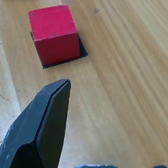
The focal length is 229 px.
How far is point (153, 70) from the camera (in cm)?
24.1
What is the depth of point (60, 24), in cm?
21.6
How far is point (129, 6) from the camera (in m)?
0.292
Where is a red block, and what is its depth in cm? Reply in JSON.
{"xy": [54, 33], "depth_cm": 21.0}
